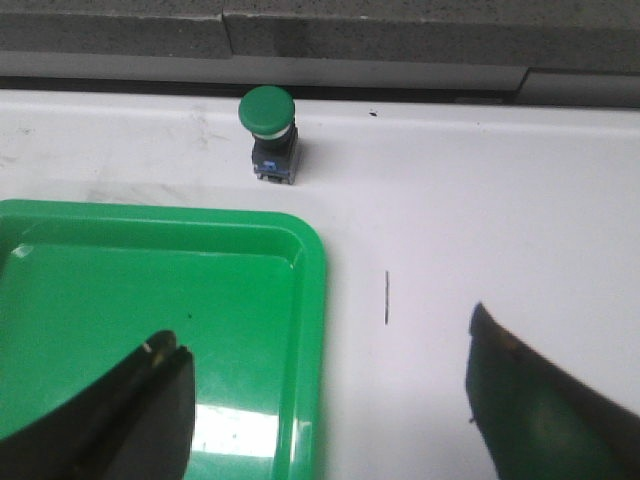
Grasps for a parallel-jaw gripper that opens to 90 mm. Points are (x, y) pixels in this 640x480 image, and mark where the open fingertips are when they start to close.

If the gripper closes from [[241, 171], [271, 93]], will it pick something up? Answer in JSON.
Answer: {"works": true}

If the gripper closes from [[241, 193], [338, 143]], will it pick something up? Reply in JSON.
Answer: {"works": false, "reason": "slips"}

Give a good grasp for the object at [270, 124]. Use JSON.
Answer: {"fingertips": [[231, 129], [311, 138]]}

